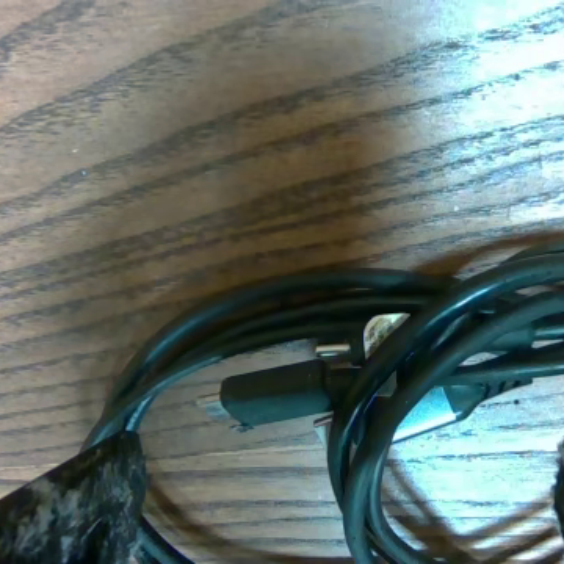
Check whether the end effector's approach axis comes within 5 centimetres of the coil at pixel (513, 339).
Yes
